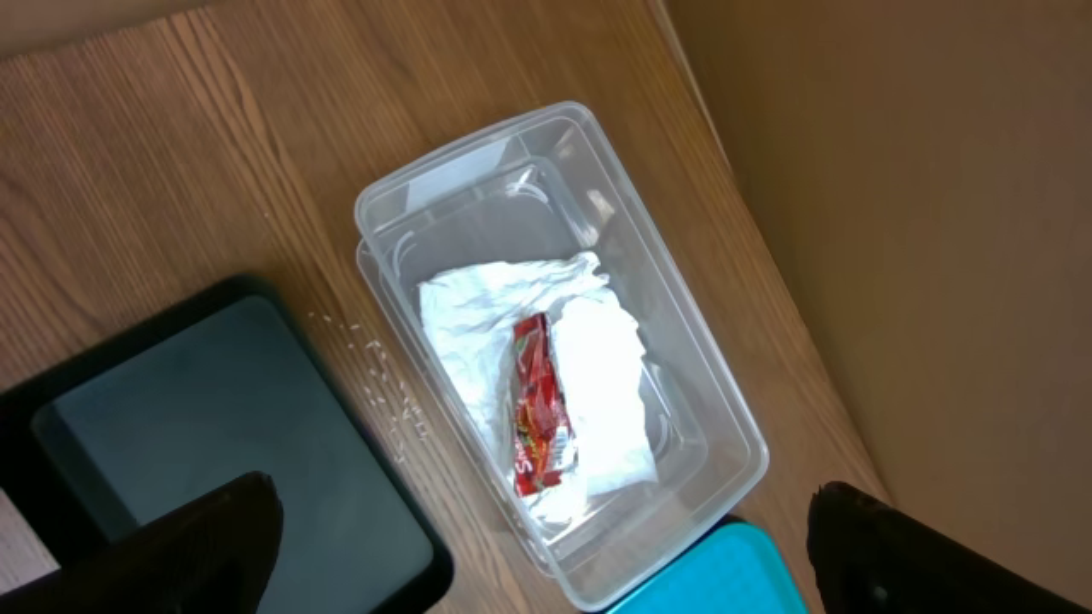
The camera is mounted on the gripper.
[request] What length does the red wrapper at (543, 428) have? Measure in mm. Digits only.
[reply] 129
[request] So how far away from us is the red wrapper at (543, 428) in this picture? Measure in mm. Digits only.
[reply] 413
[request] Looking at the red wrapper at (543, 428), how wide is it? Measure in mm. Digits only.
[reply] 38
